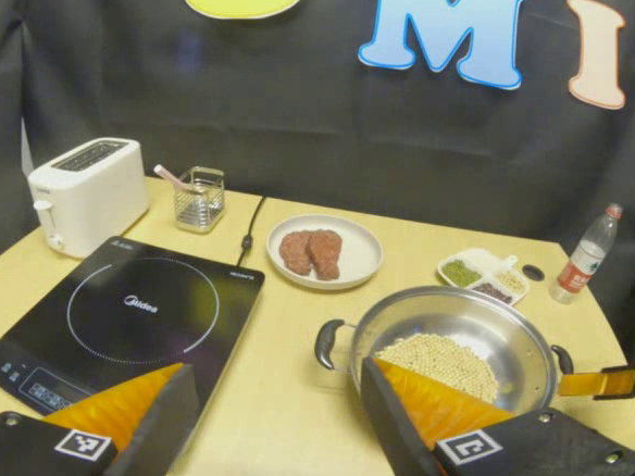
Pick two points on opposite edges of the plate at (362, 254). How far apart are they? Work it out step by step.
Actual size ≈ 21.8 cm
Edge pixels: (268, 252), (382, 252)
Size in the image = 382 − 268 = 114 px
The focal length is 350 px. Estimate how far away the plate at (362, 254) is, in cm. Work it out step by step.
Depth = focal length × actual size ÷ size in the image = 350 × 21.8 ÷ 114 = 66.9 cm
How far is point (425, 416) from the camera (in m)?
0.093
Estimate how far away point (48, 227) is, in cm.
53.2
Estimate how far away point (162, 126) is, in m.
0.837
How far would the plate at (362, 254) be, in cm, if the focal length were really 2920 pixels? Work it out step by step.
Depth = focal length × actual size ÷ size in the image = 2920 × 21.8 ÷ 114 = 558.4 cm
